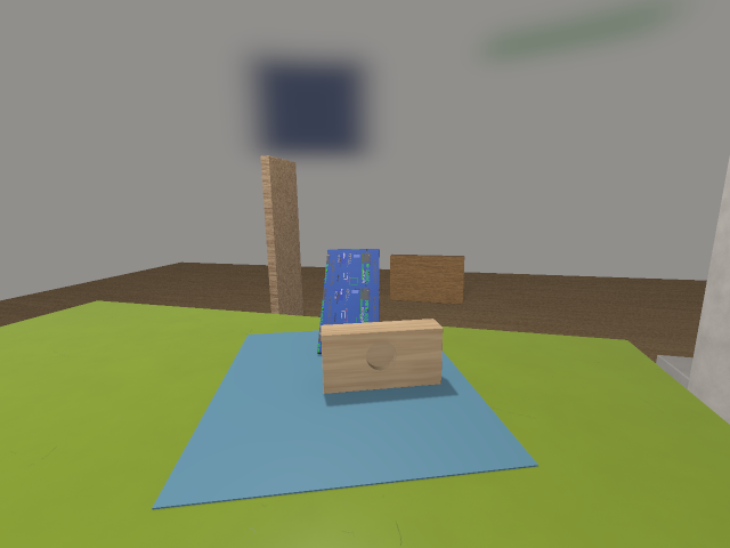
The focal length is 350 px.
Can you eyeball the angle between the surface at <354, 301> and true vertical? Approx. 44°
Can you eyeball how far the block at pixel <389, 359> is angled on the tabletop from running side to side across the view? Approx. 8°
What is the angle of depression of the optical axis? Approx. 11°
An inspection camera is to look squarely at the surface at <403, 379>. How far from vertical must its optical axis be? Approx. 90°
